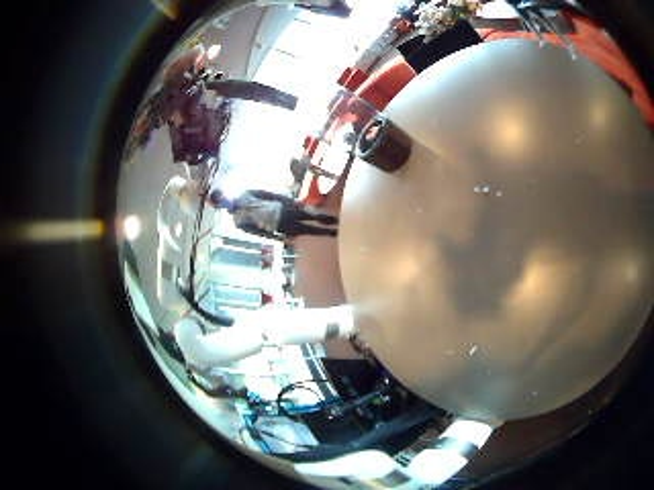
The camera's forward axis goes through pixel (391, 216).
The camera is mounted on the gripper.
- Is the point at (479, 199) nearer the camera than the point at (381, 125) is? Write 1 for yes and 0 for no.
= 1
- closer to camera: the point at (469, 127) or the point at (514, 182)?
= point at (514, 182)
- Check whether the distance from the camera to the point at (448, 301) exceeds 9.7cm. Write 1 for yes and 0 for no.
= 1
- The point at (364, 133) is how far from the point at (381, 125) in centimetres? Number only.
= 4.4
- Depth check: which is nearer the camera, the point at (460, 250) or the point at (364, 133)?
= point at (460, 250)
